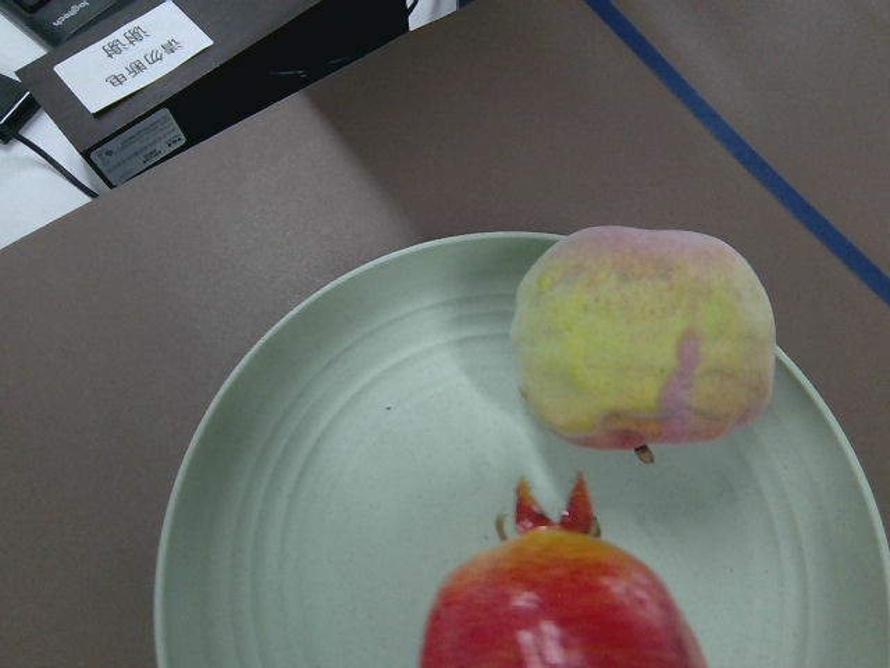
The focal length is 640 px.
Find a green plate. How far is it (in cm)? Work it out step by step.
Pixel: (349, 472)
Opposite edges: (187, 450), (851, 450)
Size in pixels = 851 - 187 = 664 px
Actual size ~ 22.3 cm
Distance from the camera = focal length * actual size / size in pixels = 640 * 22.3 / 664 = 21.5 cm
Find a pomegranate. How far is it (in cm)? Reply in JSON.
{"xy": [556, 604], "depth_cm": 16.2}
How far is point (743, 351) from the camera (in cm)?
17.8
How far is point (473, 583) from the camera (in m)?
0.176
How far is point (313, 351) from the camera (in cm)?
24.5
